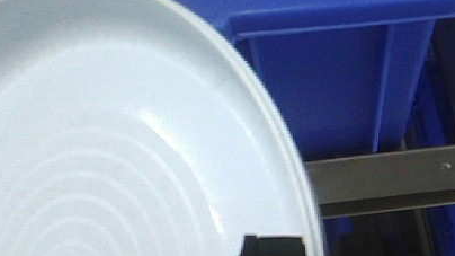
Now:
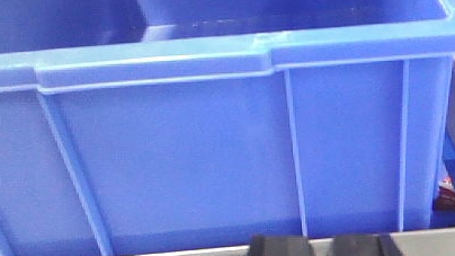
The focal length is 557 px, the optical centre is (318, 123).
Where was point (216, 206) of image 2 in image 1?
hidden
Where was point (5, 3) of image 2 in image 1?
out of view
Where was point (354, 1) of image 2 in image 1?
out of view
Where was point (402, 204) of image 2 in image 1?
[377, 135]
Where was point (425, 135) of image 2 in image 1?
[405, 76]
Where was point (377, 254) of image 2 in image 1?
on the gripper
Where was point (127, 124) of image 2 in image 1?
hidden
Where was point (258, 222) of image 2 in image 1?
hidden
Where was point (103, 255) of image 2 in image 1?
hidden
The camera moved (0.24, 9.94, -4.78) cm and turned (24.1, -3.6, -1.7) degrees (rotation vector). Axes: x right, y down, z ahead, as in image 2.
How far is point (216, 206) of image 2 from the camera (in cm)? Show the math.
Same point in image 1: hidden, so can't triangulate
Estimated depth ≈ 36.9 cm
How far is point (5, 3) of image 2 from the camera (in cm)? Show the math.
Same point in image 1: out of view, so can't triangulate
Estimated depth ≈ 45.0 cm
